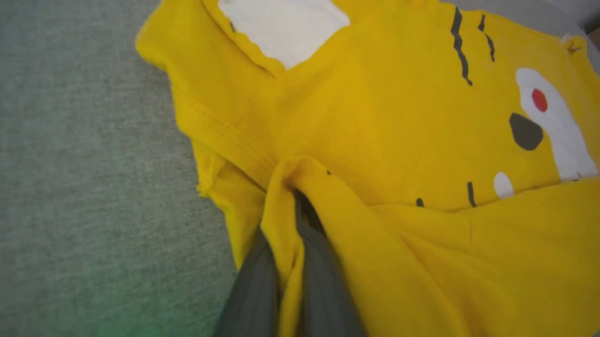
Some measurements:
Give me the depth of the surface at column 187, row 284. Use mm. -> 80 millimetres
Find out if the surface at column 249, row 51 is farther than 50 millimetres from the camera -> yep
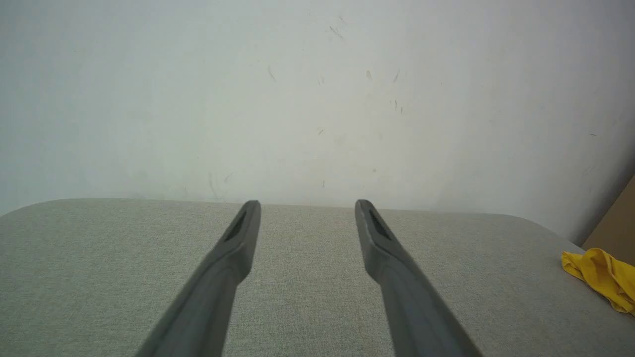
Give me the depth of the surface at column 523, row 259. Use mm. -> 363 millimetres
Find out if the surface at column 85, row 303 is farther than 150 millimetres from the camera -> yep
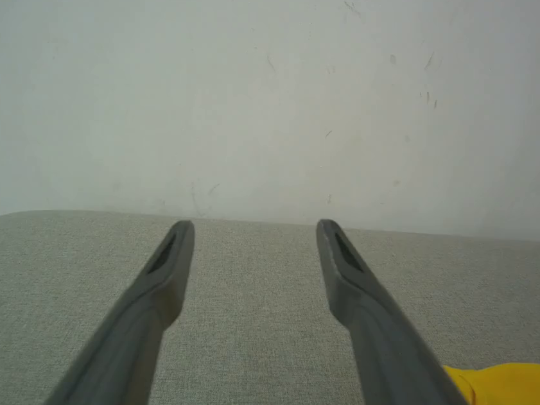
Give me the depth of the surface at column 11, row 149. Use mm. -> 562 millimetres
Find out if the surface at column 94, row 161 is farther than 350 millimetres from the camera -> yep
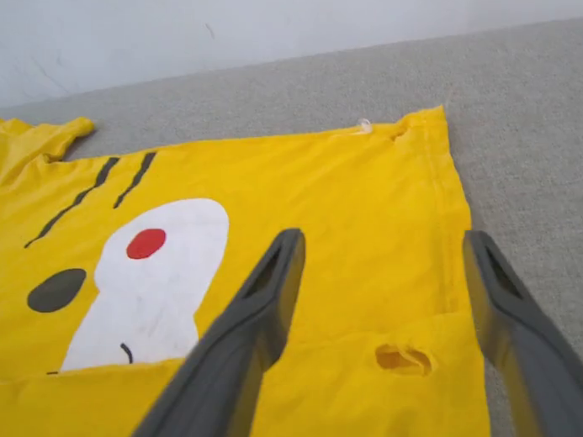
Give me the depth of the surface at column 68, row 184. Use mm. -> 345 millimetres
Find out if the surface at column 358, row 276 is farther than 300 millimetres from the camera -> nope
